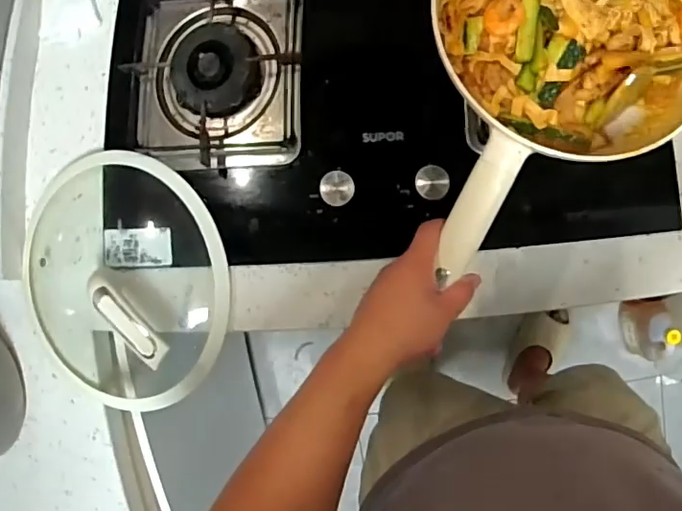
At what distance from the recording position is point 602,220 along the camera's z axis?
160.9 cm

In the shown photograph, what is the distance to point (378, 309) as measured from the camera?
0.462 m

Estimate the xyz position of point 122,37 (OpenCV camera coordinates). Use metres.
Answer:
(-0.311, -0.261, 0.713)

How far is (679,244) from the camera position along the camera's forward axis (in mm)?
636

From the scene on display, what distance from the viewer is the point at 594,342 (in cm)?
145.0

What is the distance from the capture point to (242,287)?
0.685 metres

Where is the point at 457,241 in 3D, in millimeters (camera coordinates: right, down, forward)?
(102, -13, 506)

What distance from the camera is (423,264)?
0.488m

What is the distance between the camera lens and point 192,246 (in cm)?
67.5

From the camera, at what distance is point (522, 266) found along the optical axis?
0.652m

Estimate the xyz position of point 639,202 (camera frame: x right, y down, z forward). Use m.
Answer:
(0.897, -0.149, 1.610)

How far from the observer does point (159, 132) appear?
0.685 metres
